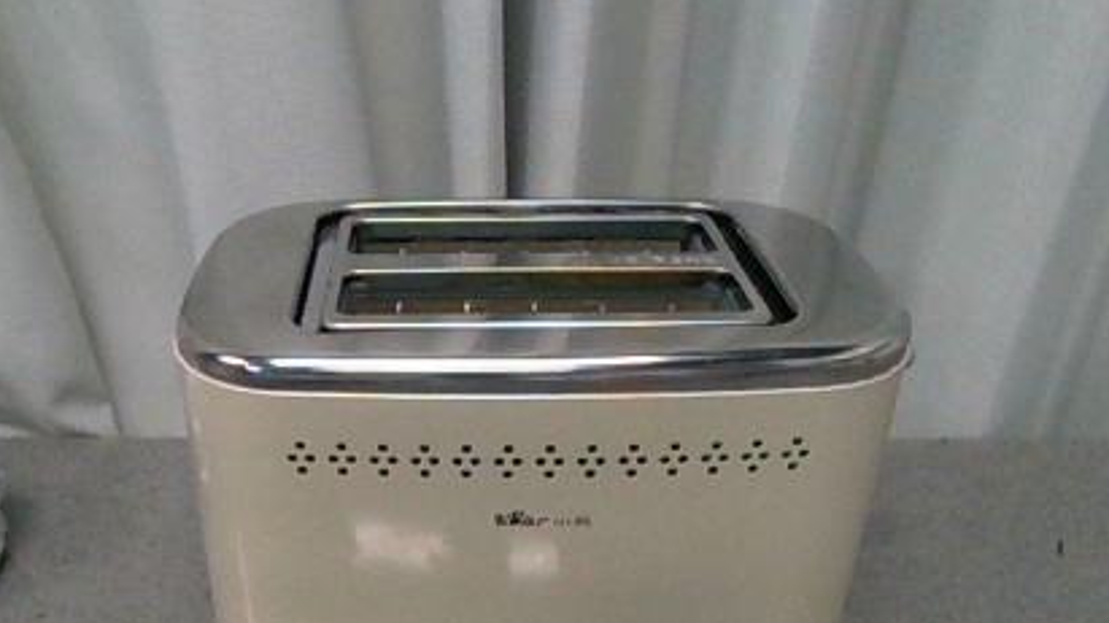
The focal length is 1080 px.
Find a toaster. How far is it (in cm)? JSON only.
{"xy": [543, 489], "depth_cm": 34.9}
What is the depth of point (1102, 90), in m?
0.525
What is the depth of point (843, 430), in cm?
34.4
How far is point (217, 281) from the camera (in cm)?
38.3
